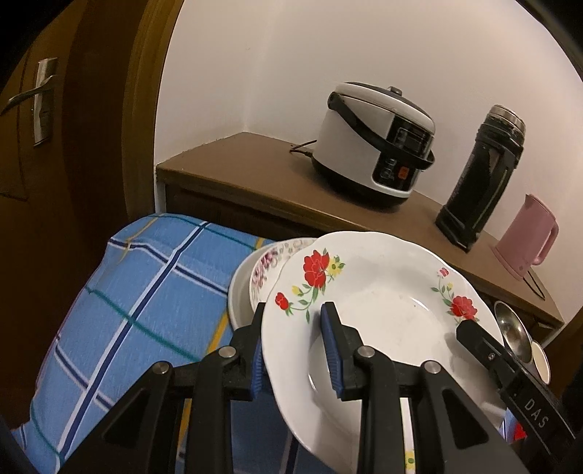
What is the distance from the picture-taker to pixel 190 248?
0.240 metres

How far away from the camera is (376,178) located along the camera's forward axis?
0.326 metres

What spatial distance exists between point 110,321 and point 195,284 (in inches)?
3.78

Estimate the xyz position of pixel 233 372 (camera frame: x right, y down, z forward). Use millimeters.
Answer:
(-22, 44, 71)

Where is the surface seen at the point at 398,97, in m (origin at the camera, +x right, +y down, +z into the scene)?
(0.161, -0.237, 0.257)

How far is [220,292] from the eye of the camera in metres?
0.211

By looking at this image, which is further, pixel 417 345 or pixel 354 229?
pixel 354 229

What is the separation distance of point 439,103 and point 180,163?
27.61 inches

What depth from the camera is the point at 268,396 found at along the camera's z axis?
0.486ft

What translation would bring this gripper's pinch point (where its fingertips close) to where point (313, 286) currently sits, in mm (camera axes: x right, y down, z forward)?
(12, -14, 0)

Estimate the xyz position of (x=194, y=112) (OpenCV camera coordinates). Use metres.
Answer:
(-0.184, -0.256, 0.327)

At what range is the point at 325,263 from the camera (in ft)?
0.472

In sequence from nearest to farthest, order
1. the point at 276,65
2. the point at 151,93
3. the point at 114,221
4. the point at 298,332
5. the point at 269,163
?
1. the point at 298,332
2. the point at 151,93
3. the point at 114,221
4. the point at 269,163
5. the point at 276,65

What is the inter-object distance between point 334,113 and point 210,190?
23.5 centimetres

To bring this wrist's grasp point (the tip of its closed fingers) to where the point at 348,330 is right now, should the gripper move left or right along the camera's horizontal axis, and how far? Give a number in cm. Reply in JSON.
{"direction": "right", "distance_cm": 2.5}

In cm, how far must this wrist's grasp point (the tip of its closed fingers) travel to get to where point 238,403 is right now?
9.0

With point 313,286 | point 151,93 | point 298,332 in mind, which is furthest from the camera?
point 151,93

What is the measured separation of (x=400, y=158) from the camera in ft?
0.991

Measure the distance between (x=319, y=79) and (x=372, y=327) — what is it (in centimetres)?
64.2

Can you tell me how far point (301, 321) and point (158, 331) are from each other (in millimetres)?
132

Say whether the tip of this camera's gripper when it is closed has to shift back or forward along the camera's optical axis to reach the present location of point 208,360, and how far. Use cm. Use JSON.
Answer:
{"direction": "back", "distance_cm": 5.8}

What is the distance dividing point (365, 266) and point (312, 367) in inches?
3.32

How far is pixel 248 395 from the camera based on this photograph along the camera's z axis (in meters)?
0.065

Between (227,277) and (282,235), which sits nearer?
(227,277)

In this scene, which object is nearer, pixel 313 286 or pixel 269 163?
pixel 313 286

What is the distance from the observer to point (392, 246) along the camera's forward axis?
0.166m

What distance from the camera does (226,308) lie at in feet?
0.653
